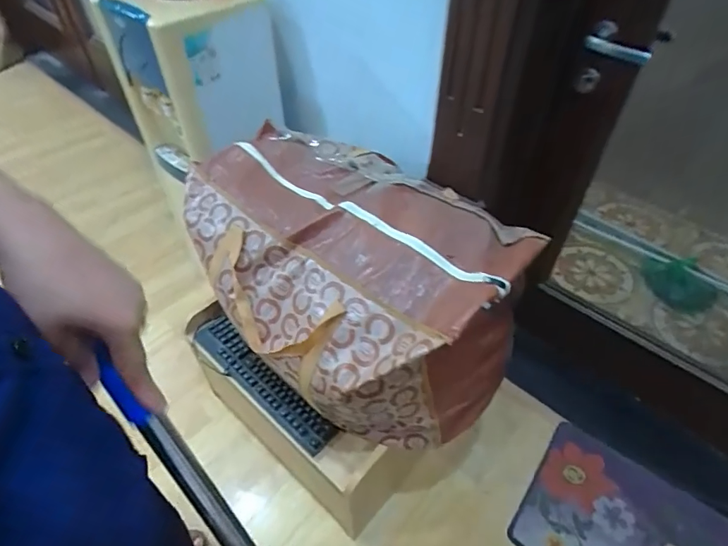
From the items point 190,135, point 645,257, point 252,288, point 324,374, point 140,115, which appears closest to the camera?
point 324,374

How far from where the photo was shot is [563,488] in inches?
45.26

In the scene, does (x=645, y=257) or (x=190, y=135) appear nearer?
(x=190, y=135)

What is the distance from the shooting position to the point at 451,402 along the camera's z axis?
2.773 ft

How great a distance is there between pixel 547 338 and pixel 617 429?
0.392 meters

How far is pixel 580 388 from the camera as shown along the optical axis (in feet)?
4.850

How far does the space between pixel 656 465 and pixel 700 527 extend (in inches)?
13.31

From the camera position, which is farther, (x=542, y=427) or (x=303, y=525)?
(x=542, y=427)

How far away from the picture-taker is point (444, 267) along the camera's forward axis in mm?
740

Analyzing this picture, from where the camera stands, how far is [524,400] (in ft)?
4.318

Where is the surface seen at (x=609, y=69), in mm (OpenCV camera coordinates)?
(486, -403, 885)

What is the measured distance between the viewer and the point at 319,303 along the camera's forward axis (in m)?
0.782

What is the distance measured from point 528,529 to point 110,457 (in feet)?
3.645

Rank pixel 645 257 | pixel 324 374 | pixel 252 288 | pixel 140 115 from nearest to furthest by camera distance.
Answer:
pixel 324 374 < pixel 252 288 < pixel 140 115 < pixel 645 257

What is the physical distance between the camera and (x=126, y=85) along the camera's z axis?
113.7 centimetres

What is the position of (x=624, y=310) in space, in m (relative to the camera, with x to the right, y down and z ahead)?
(0.925, 0.131, 1.584)

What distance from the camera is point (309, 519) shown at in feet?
3.737

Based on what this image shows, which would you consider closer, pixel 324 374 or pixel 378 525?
pixel 324 374

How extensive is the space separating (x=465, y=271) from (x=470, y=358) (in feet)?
0.587

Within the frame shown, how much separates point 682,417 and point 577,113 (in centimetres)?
95.9

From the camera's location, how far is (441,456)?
49.79 inches

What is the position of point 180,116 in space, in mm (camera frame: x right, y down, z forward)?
(-429, -368, 1047)

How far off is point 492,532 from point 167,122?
1.318m
